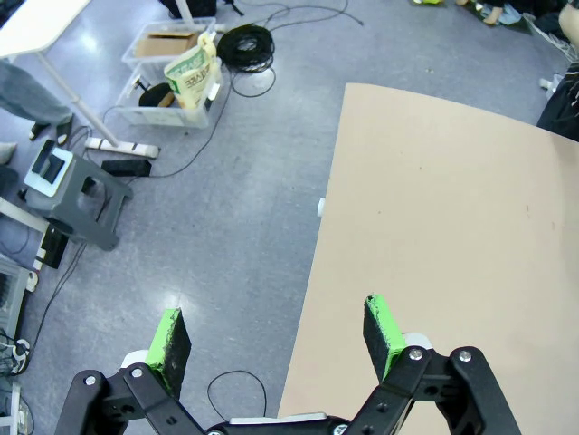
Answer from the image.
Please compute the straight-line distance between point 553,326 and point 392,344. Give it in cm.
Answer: Somewhere around 44.7 cm.
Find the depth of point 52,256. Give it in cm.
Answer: About 141.0 cm from the camera.
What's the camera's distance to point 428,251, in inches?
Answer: Approximately 16.2 in.
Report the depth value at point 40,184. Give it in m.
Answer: Roughly 1.119 m.
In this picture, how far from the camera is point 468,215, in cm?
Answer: Its depth is about 42.1 cm.
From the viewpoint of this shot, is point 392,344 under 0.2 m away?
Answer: yep
